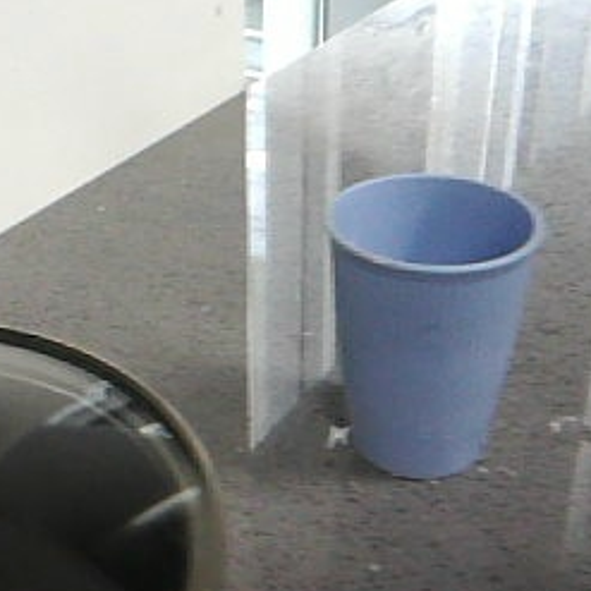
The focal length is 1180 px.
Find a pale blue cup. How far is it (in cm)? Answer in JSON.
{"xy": [422, 362], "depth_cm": 45.2}
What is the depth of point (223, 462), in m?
0.499
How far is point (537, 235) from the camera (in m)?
0.437
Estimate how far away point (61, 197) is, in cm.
71.2
